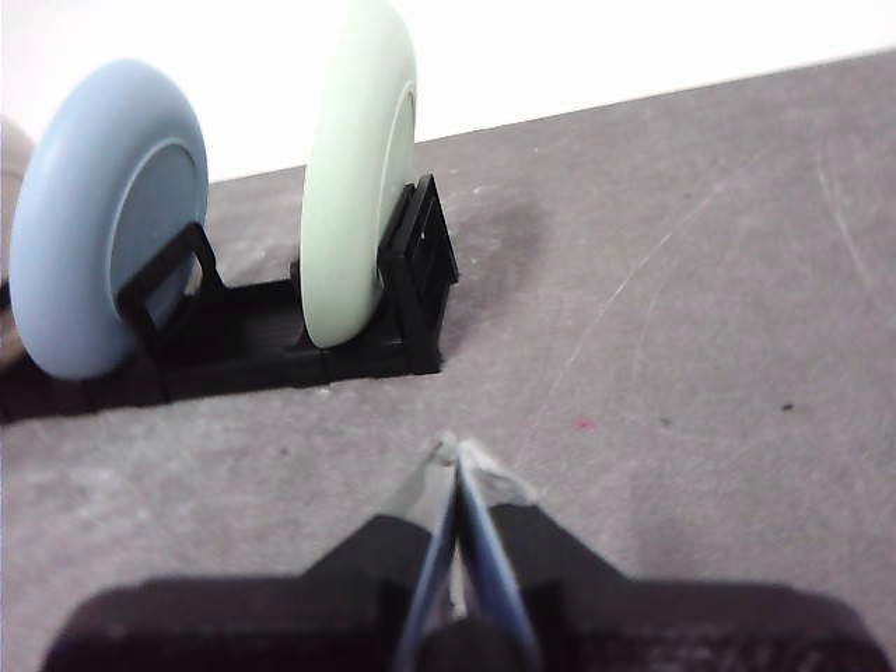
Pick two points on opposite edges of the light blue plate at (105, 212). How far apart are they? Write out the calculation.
True span ≈ 18.1 cm
Opposite edges: (28, 353), (175, 84)
Span in pixels = √((175 − 28)² + (353 − 84)²) = 307 px
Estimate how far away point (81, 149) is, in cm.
31.2
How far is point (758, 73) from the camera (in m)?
0.684
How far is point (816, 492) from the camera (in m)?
0.247
